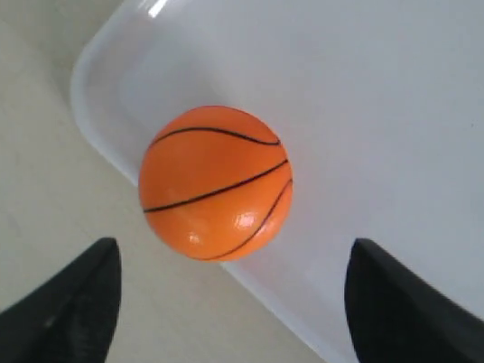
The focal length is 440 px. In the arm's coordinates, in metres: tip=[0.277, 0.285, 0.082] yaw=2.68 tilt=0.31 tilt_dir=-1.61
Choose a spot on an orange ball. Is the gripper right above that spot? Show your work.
Orange ball: at (216, 174)
Spot straight below the gripper: (245, 242)
Gap right in the image ~ -0.009 m
Gap up in the image ~ 0.022 m
Image right, in the arm's axes = (cos(yaw), sin(yaw)) = (cos(2.68), sin(2.68)) = (-0.895, 0.445)
Image up, in the arm's axes = (-sin(yaw), cos(yaw)) = (-0.445, -0.895)
Move = gap right * image right + gap up * image up = -0.009 * (-0.895, 0.445) + 0.022 * (-0.445, -0.895) = (-0.002, -0.024) m
Goal = tip + move = (0.277, 0.285) + (-0.002, -0.024) = (0.275, 0.261) m
Distance to move = sqrt((-0.002)**2 + (-0.024)**2) = 0.024 m
Lined up (within 0.02 m)? 0.024 >= 0.02, so no
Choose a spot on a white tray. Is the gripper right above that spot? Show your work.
White tray: at (385, 64)
Spot straight below the gripper: (245, 242)
Gap right in the image ~ 0.053 m
Gap up in the image ~ 0.066 m
Image right, in the arm's axes = (cos(yaw), sin(yaw)) = (cos(2.68), sin(2.68)) = (-0.895, 0.445)
Image up, in the arm's axes = (-sin(yaw), cos(yaw)) = (-0.445, -0.895)
Move = gap right * image right + gap up * image up = 0.053 * (-0.895, 0.445) + 0.066 * (-0.445, -0.895) = (-0.077, -0.035) m
Goal = tip + move = (0.277, 0.285) + (-0.077, -0.035) = (0.200, 0.250) m
Distance to move = sqrt((-0.077)**2 + (-0.035)**2) = 0.085 m
Lined up (within 0.02 m)? 0.085 >= 0.02, so no
